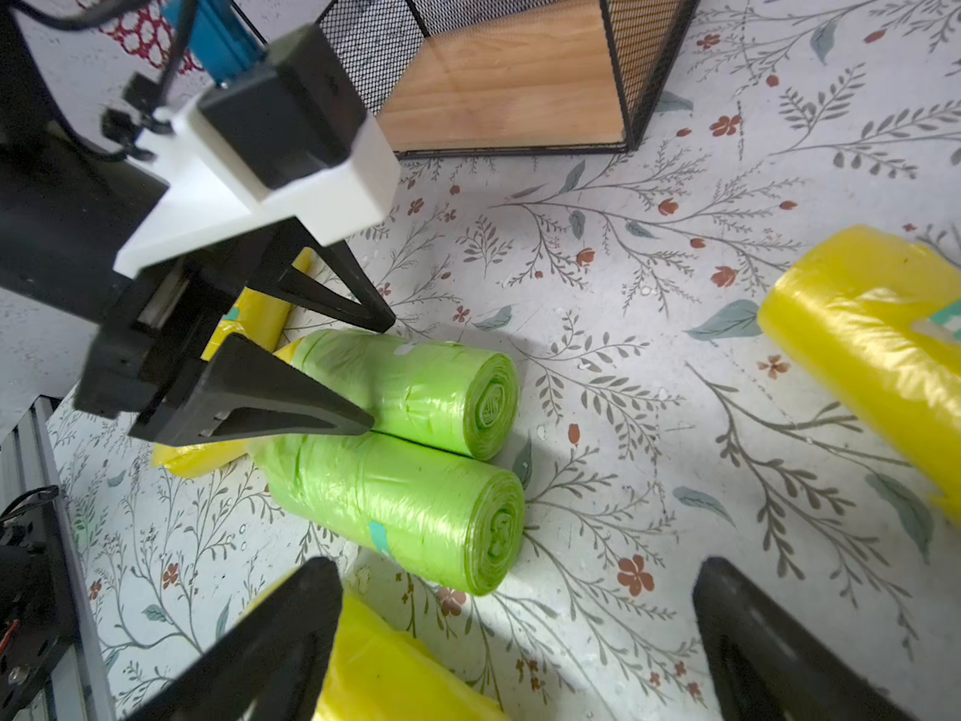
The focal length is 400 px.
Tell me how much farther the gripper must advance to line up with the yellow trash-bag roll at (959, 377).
0.038 meters

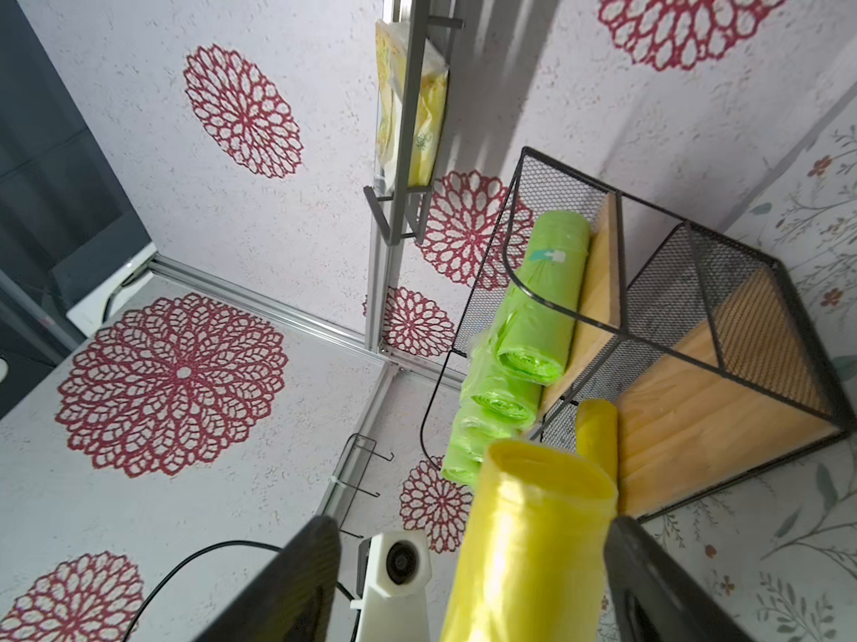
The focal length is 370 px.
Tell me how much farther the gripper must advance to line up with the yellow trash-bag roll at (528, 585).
0.015 meters

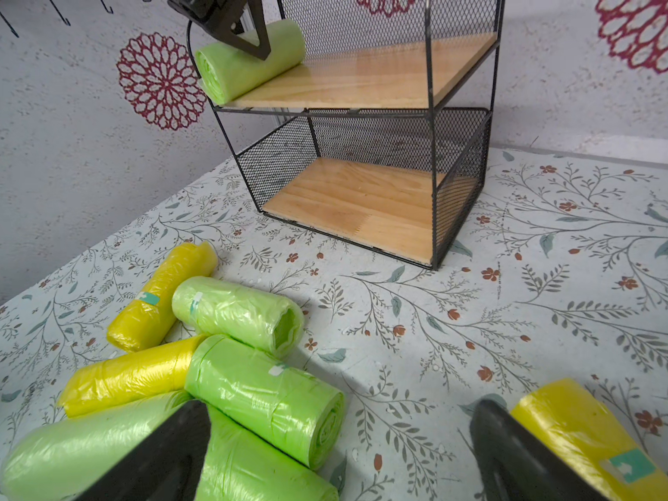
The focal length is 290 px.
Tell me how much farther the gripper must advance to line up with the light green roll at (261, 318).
0.147 meters

